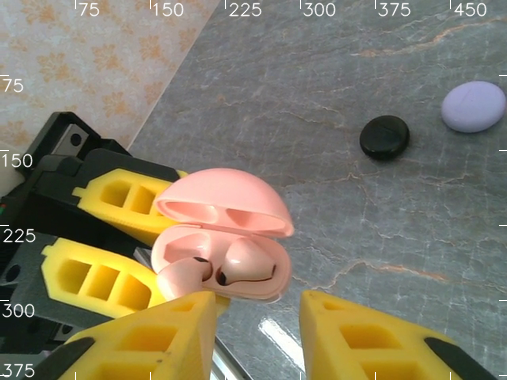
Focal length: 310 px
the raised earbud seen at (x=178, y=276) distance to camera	9.6 centimetres
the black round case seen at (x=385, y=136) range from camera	31.4 centimetres
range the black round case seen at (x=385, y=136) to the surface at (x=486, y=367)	20.8 centimetres
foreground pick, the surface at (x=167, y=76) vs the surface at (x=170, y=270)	The surface at (x=170, y=270)
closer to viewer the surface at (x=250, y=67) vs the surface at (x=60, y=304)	The surface at (x=60, y=304)
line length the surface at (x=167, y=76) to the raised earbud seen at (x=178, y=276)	69.5 centimetres
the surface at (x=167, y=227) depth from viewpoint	11.4 centimetres
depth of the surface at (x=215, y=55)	56.6 centimetres
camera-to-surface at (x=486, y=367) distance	23.0 centimetres
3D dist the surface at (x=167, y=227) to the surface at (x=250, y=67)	43.8 centimetres
